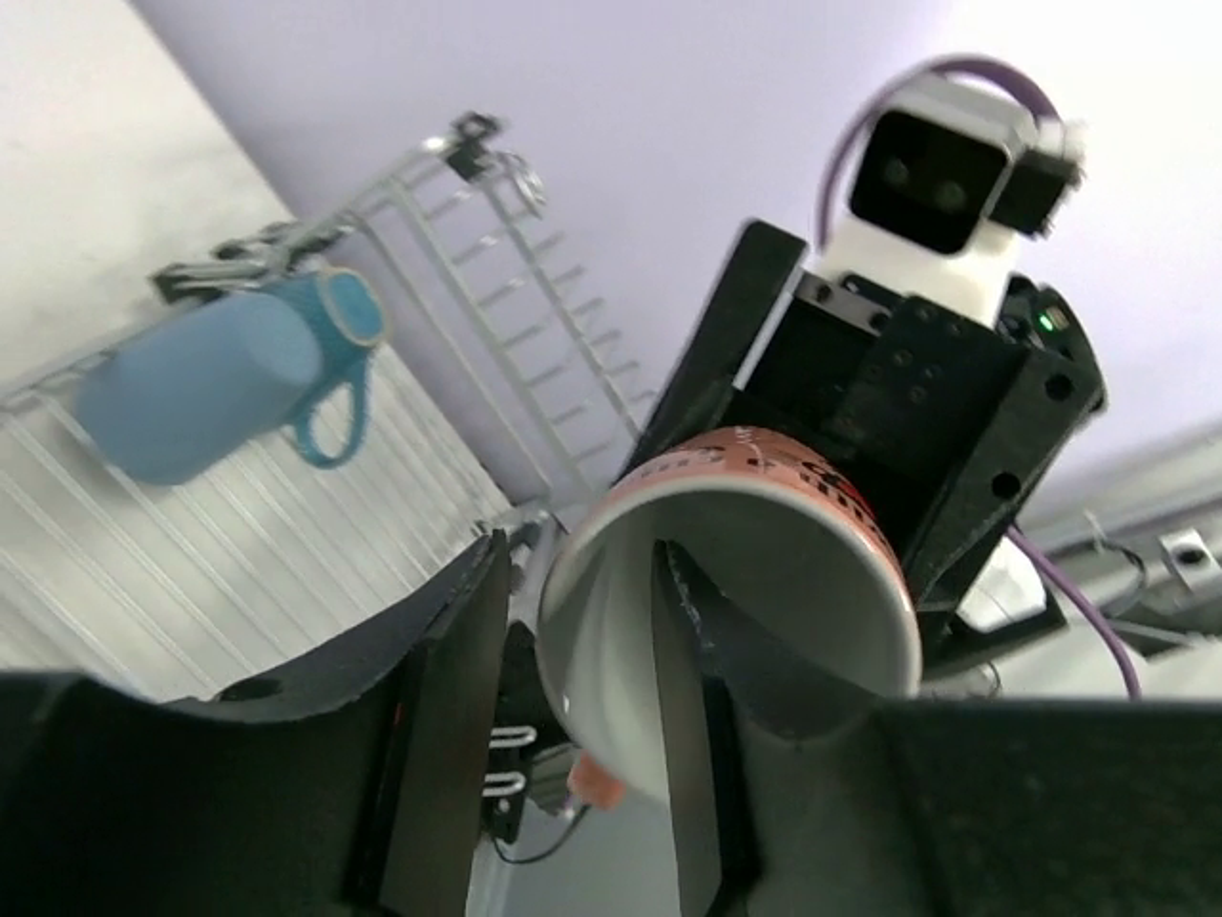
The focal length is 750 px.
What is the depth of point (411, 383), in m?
0.748
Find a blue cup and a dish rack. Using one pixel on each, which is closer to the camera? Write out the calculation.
Blue cup: pixel (210, 381), depth ≈ 35.6 cm
Dish rack: pixel (163, 591), depth ≈ 42.9 cm
Compare the depths: 35.6 < 42.9
Answer: blue cup
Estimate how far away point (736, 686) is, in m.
0.078
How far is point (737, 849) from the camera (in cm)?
6.5
